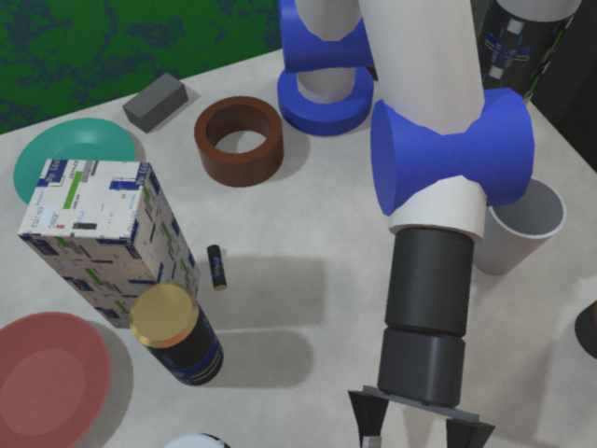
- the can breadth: 51mm
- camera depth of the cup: 508mm
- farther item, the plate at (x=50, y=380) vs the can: the plate
